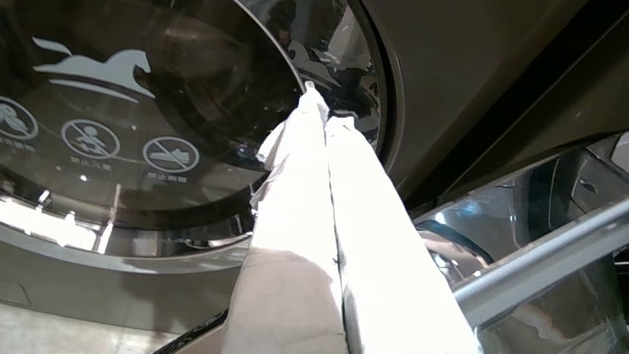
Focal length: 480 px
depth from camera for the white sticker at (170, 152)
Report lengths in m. Its depth is about 0.461 metres.
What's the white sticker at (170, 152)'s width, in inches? Maybe 2.1 inches.
